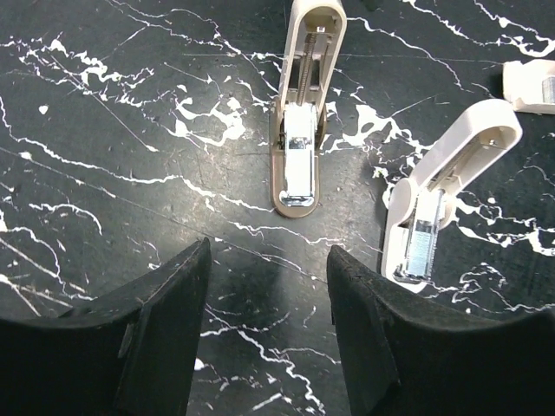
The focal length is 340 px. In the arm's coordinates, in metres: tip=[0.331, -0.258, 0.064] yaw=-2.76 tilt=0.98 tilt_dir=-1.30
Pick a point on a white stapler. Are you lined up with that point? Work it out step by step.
White stapler: pixel (318, 21)
Where the gripper would land if lowered vertically: (255, 251)
Gap right in the picture ~ 0.018 m
Gap up in the picture ~ 0.095 m
Picture right, in the arm's axes = (cos(yaw), sin(yaw)) = (cos(-2.76), sin(-2.76)) = (-0.928, -0.372)
Picture up, in the arm's axes = (-sin(yaw), cos(yaw)) = (0.372, -0.928)
Move = gap right * picture right + gap up * picture up = 0.018 * (-0.928, -0.372) + 0.095 * (0.372, -0.928) = (0.019, -0.095) m
Target = tip + move = (0.331, -0.258) + (0.019, -0.095) = (0.350, -0.353) m
Distance to move = sqrt(0.019**2 + (-0.095)**2) = 0.097 m
Lined up (within 0.02 m)? 0.097 >= 0.02, so no
